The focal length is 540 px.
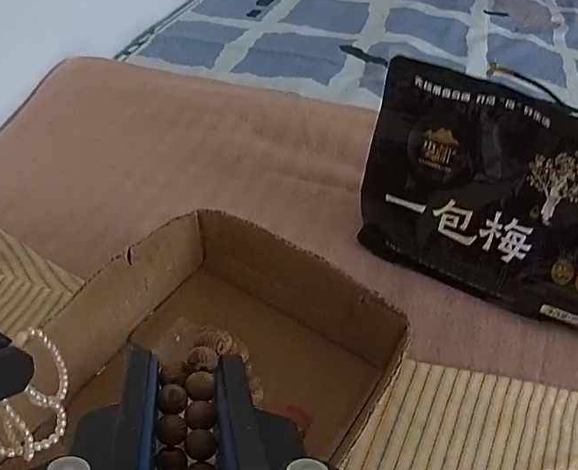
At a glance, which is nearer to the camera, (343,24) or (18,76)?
(18,76)

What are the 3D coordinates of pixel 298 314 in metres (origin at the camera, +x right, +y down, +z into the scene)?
(0.007, 0.053, 0.364)

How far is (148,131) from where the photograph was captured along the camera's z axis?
51.7 centimetres

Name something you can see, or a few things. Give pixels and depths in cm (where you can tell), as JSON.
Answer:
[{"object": "brown wooden bead necklace", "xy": [186, 412]}, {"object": "white beads", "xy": [62, 379], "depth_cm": 29.2}]

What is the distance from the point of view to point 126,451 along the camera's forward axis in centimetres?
8.2

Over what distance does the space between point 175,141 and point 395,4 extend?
0.468 meters

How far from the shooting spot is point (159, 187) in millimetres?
463

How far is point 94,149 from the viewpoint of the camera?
1.626 feet

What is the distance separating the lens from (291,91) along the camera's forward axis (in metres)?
0.585

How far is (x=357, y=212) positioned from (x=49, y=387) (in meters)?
0.277

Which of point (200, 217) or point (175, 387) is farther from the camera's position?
point (200, 217)

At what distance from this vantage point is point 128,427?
0.291ft

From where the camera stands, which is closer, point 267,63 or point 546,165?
point 546,165

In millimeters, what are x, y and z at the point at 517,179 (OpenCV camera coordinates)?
(158, -36, 346)

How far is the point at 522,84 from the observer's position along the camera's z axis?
2.100 ft

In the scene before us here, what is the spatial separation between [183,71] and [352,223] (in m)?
0.314

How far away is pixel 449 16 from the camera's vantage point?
0.759 m

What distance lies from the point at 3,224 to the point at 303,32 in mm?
472
